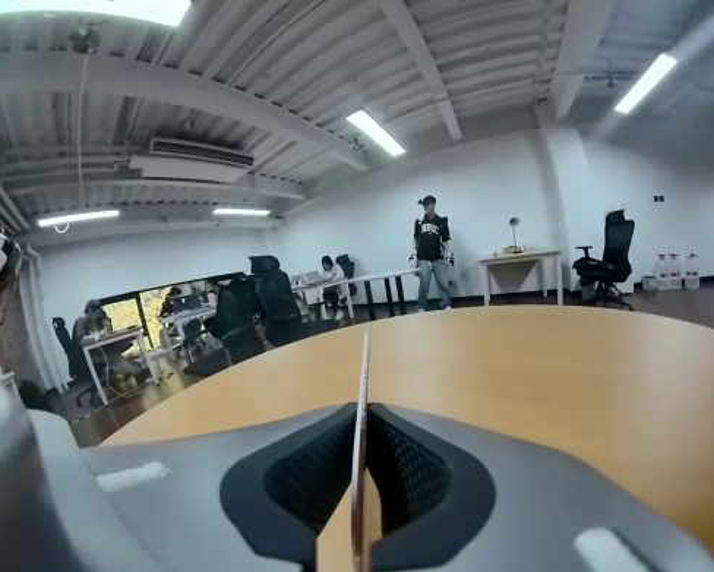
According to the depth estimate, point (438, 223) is 3.02m from the camera.
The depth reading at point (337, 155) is 3.41m.
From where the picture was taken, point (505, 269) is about 3.15m away.
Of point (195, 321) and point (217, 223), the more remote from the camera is point (217, 223).
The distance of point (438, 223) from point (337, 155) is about 1.98m.
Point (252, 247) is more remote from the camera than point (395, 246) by 1.71m.
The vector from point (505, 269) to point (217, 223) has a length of 5.91m.
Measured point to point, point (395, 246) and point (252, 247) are 4.04m apart.
